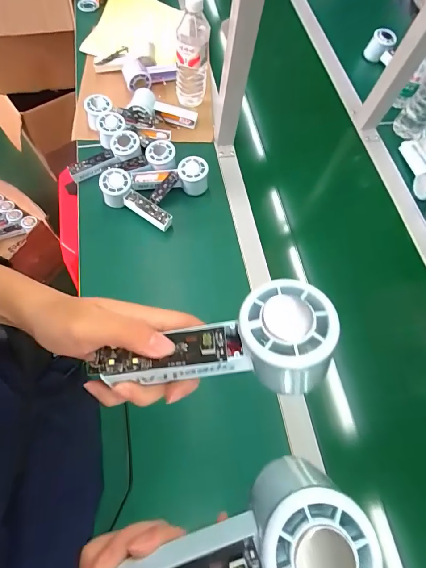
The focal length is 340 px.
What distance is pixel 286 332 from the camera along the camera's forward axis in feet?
0.701

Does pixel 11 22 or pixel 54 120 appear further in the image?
pixel 54 120

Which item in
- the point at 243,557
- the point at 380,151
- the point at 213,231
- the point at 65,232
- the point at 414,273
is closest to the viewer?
the point at 243,557

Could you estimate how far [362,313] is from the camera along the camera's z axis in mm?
1119

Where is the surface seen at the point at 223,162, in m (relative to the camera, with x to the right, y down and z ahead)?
(0.023, -0.264, 0.715)

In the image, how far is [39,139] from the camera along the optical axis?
3.826ft

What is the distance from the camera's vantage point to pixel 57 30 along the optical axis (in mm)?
885

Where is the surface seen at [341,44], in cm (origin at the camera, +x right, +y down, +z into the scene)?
(46.6, -87.4, 117.7)

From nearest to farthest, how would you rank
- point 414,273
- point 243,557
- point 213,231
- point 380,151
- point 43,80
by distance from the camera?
point 243,557, point 213,231, point 380,151, point 414,273, point 43,80

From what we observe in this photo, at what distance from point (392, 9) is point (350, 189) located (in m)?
0.648

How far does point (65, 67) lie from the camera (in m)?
1.055

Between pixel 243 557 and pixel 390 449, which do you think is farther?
pixel 390 449

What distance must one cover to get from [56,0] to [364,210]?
1058 millimetres

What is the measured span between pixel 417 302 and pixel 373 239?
21.2 cm

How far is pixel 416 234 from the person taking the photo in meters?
0.778

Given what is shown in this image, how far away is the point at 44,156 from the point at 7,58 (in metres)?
0.344

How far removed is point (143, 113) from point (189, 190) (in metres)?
0.204

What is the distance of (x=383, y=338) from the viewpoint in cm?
107.9

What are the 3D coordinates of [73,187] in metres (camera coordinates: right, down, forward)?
(-0.362, -0.251, 0.841)

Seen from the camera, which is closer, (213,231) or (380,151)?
(213,231)

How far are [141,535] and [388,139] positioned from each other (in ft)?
2.839

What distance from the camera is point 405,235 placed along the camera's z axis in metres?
1.004

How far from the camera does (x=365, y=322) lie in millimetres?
1112
